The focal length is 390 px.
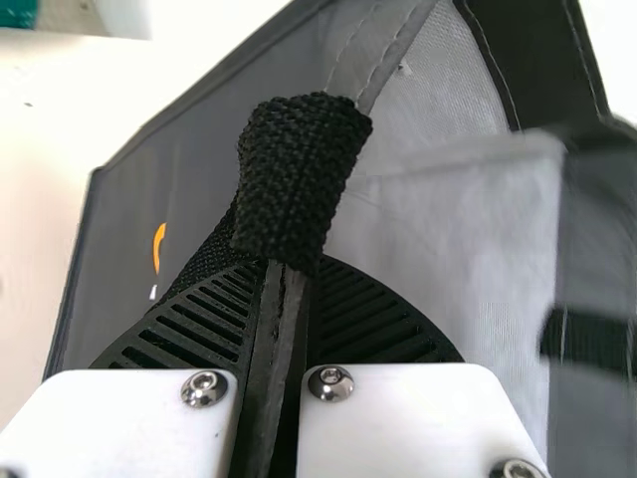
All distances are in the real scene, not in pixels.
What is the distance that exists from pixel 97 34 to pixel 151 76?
0.152 metres

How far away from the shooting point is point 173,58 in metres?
0.647

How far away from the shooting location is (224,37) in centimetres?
55.5

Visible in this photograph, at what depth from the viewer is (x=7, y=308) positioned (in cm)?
42.8

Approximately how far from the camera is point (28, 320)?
1.424ft

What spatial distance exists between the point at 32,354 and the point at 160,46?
515mm

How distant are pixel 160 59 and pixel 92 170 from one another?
25.8 cm

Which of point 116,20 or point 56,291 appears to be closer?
point 56,291

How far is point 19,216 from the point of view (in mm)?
468

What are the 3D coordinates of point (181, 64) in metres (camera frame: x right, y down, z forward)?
(-0.225, -0.285, 0.636)

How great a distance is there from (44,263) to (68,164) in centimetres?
14.4

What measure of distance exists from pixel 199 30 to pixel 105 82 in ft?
0.564

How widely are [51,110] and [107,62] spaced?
0.137 meters

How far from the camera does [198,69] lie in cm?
61.2

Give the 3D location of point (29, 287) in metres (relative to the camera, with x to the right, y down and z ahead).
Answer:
(-0.335, 0.057, 0.447)

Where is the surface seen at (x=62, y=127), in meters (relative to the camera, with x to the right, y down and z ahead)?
(-0.359, -0.154, 0.540)

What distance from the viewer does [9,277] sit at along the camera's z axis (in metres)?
0.439

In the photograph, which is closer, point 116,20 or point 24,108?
point 24,108

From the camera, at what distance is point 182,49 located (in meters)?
0.623

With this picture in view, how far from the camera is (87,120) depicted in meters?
0.565
